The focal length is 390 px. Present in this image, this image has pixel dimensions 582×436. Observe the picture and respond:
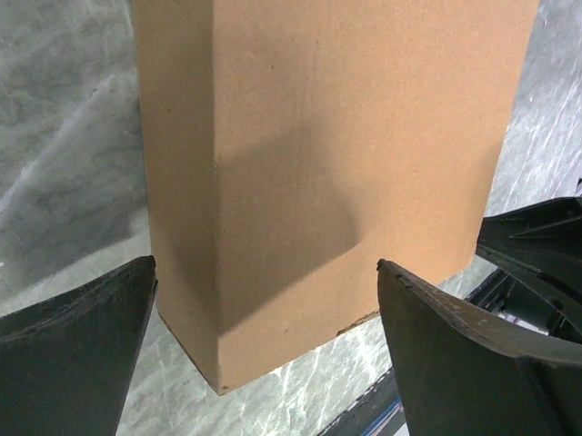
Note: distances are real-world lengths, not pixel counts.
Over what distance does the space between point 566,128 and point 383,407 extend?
405 mm

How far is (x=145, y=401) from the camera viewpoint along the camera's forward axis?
0.200 meters

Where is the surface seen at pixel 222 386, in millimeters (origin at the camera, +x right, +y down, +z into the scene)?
(-25, 62, 143)

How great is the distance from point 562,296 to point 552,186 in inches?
14.30

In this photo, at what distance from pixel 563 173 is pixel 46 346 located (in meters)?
0.645

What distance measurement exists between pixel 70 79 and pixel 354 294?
13.8 centimetres

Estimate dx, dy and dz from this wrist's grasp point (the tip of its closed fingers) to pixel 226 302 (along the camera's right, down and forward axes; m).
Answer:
(-0.011, 0.010, -0.018)

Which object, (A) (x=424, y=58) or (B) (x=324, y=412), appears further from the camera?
(B) (x=324, y=412)

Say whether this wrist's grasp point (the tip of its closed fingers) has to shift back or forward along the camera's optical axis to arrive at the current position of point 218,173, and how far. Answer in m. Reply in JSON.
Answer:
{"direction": "back", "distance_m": 0.037}

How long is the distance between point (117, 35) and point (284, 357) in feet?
0.449

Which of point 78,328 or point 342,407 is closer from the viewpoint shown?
point 78,328

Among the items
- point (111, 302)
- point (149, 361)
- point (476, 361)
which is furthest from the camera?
point (149, 361)

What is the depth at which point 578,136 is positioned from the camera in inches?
21.47

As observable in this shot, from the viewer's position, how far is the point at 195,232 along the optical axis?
0.130m

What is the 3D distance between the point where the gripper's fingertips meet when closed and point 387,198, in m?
0.060

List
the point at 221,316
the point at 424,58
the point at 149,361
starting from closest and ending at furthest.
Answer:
the point at 221,316
the point at 424,58
the point at 149,361

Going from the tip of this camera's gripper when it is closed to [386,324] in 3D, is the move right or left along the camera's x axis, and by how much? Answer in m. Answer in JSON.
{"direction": "right", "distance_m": 0.043}

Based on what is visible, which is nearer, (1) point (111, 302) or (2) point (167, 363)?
(1) point (111, 302)

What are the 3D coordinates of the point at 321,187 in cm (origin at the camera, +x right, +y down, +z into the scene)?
(1.1, -1.1, 13.9)

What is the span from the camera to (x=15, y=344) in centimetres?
7.0

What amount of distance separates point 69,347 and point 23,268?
0.237ft

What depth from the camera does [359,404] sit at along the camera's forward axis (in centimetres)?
36.8

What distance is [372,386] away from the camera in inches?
14.69

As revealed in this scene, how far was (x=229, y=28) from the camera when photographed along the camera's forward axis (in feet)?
0.328

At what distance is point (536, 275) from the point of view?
0.255 meters

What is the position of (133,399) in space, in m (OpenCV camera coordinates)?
(-0.079, 0.091, 0.194)

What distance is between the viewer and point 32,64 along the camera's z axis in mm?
123
